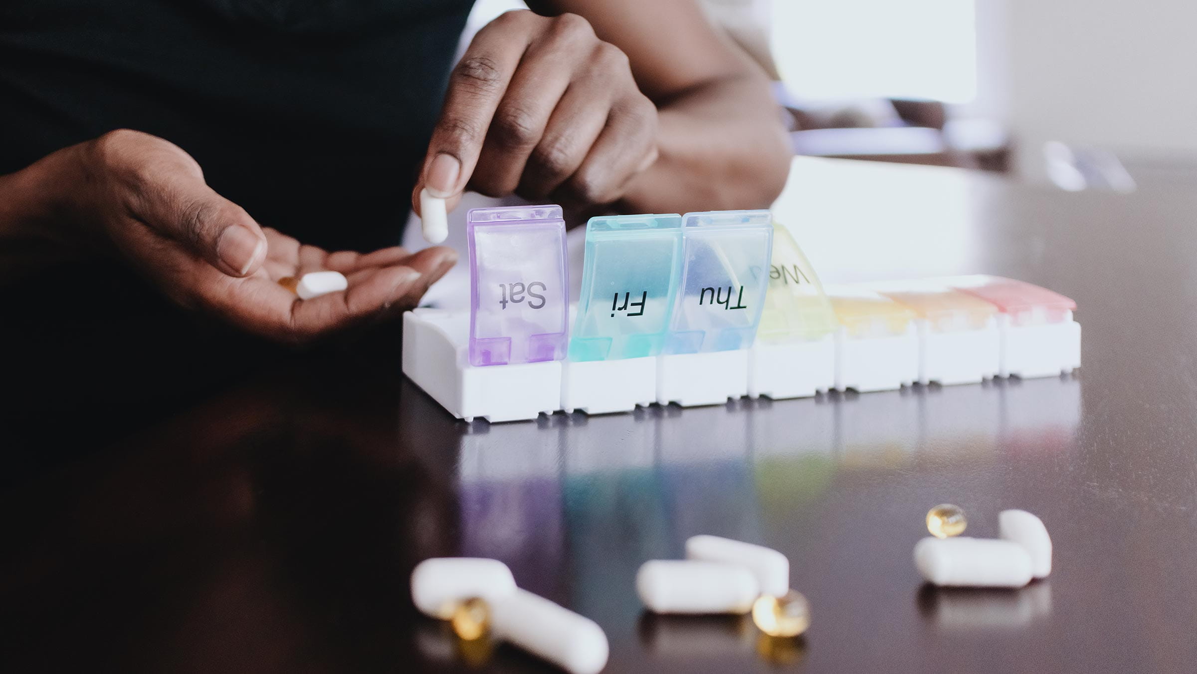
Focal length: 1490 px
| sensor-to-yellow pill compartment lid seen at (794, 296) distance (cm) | 43.3 |
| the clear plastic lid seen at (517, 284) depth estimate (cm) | 40.6 |
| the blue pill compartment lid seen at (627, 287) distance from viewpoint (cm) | 41.1 |
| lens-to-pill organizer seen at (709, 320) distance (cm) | 41.9 |
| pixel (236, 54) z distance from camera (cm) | 58.9 |
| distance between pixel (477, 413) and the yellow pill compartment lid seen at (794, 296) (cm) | 10.1 |
